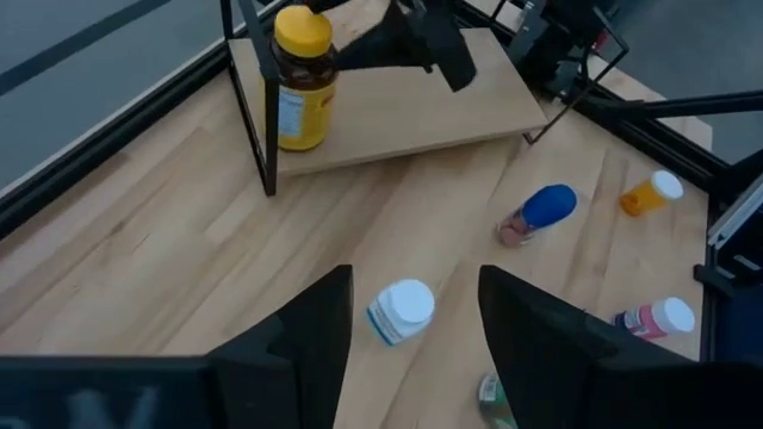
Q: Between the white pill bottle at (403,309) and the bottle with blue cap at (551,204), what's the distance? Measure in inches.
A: The distance is about 8.2 inches.
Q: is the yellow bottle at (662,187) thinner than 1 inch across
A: No
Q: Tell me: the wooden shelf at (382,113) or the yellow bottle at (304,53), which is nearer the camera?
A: The yellow bottle is the nearer one.
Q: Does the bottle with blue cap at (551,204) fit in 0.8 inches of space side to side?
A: No
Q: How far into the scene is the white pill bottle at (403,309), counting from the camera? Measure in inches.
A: Looks like 13.1 inches.
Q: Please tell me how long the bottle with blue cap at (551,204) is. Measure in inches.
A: Best guess, 4.1 inches.
